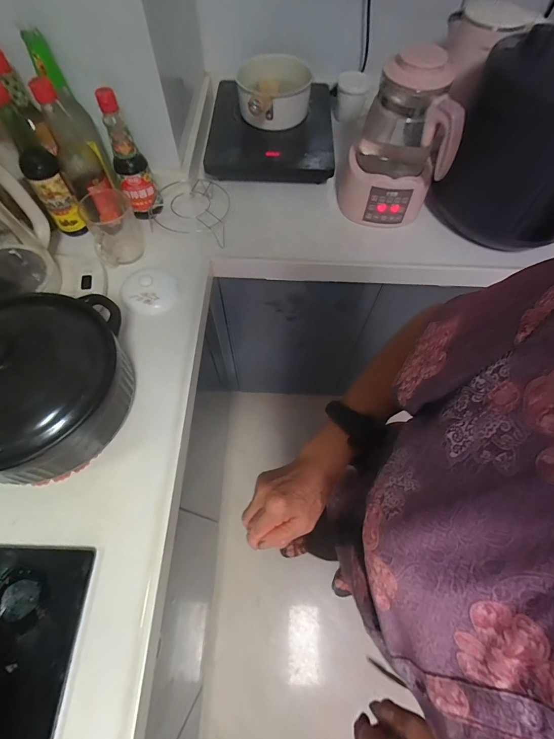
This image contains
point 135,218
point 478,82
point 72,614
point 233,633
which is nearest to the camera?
point 72,614

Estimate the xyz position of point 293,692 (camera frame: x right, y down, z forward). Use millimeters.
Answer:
(49, 940, 991)

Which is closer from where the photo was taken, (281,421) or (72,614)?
(72,614)

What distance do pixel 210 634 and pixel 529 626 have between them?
3.761ft

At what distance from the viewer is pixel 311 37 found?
1.028 m

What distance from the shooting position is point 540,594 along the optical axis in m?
0.158

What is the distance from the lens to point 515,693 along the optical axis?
0.571 ft

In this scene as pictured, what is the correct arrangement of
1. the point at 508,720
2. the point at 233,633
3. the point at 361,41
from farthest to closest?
the point at 233,633 > the point at 361,41 > the point at 508,720

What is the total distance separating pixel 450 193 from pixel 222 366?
30.59 inches

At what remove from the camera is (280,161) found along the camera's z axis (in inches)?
29.22

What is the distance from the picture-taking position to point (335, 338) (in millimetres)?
971

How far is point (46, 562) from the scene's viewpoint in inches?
17.00

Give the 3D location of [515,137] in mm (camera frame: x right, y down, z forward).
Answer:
(366, -356, 521)

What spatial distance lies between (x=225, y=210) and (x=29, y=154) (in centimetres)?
33.9

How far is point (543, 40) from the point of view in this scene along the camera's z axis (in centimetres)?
50.8

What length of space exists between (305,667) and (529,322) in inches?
48.60

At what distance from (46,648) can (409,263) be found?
78.5 centimetres

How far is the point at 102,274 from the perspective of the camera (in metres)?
0.623

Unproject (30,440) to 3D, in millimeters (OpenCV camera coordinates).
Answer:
(-282, 81, 389)

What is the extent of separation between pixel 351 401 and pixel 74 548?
15.73 inches

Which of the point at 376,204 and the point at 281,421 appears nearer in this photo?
the point at 376,204

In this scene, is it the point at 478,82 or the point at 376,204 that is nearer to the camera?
the point at 478,82

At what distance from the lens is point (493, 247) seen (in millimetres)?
665
